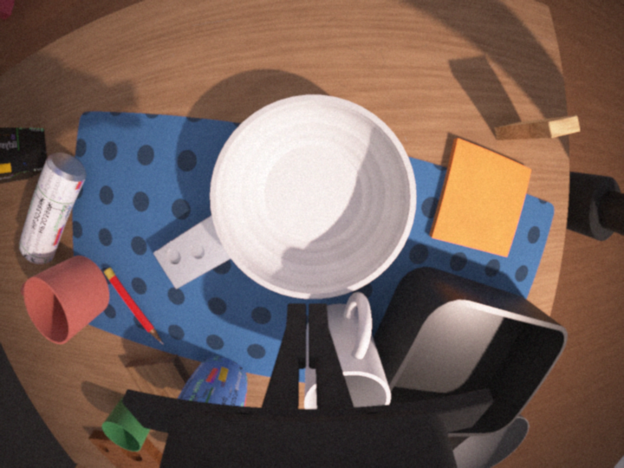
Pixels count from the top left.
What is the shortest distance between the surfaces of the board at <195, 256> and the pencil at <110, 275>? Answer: About 0.072m.
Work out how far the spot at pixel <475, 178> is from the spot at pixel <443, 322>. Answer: About 0.163m.
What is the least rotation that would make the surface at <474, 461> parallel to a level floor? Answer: About 63 degrees.
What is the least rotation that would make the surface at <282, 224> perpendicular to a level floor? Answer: About 90 degrees.
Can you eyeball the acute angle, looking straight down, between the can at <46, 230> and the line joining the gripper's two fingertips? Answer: About 49 degrees.
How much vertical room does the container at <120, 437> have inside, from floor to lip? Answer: About 0.052m.
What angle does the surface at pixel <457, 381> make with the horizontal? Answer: About 0 degrees.
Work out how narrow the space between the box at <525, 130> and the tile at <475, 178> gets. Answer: About 0.016m.
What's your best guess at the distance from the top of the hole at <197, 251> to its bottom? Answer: About 0.004m.
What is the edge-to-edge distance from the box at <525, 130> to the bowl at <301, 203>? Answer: About 0.125m.
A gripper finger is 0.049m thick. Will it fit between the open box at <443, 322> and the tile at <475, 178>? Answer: No.
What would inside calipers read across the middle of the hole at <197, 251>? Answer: About 0.016m.
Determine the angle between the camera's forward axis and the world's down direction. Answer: About 14 degrees.
